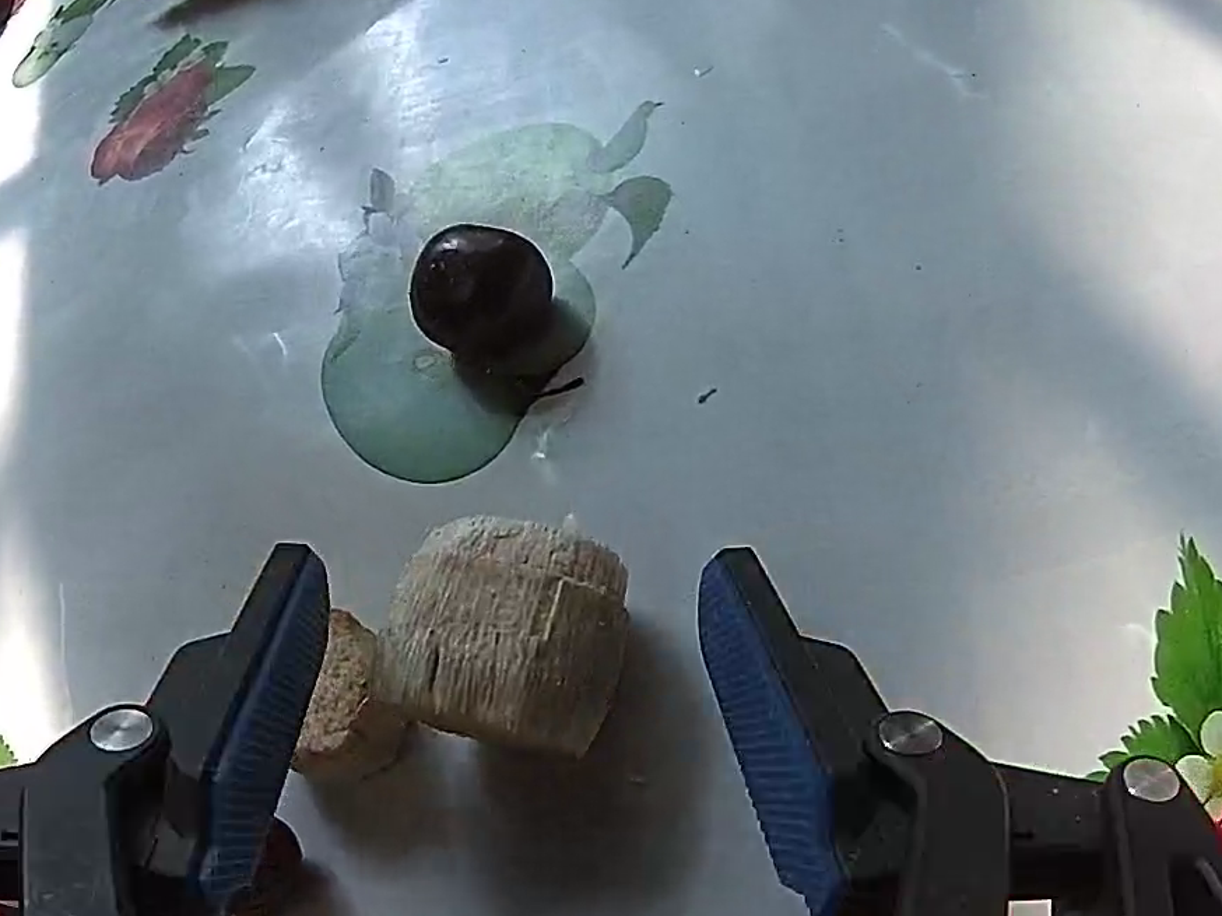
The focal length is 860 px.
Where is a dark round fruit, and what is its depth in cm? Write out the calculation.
Location: (478, 280)
Edge pixels: (410, 293), (552, 293)
Span in the image = 552 - 410 = 142 px
Actual span ≈ 2.7 cm
Depth = focal length × actual span / span in the image = 860 × 2.7 / 142 = 16.4 cm
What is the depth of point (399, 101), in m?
0.23
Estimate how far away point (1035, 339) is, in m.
0.13
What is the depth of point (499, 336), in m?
0.16
